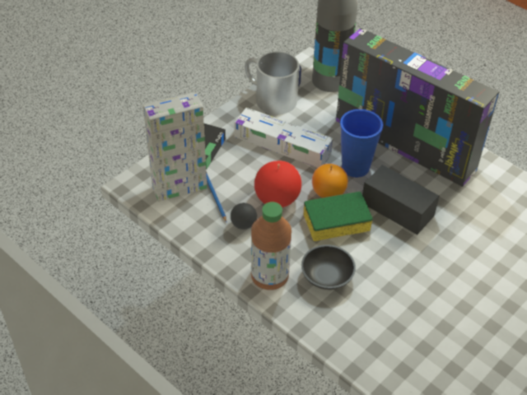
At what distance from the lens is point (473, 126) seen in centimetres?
145.5

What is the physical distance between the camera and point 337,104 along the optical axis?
1641 mm

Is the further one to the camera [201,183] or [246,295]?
[201,183]

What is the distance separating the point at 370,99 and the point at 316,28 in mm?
187

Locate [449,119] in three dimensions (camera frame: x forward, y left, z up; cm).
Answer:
(148.2, -31.9, 13.4)

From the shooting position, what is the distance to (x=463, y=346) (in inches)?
52.31

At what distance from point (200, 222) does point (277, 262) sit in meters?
0.205

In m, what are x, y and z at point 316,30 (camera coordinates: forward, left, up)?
(1.653, -0.102, 0.320)

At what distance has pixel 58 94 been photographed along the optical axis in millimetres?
2752

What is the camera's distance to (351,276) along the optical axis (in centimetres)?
139.4

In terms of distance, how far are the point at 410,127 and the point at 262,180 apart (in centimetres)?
29.5

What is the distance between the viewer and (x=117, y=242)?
234.3cm

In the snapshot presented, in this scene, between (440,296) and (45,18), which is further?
(45,18)

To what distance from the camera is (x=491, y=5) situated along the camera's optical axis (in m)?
3.120

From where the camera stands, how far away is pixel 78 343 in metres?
1.297

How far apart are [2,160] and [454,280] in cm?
158.4

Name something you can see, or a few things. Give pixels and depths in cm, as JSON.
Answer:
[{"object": "box", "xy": [283, 137], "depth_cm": 158.2}, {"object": "mug", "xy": [273, 88], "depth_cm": 163.4}]

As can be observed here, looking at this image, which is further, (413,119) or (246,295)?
(413,119)
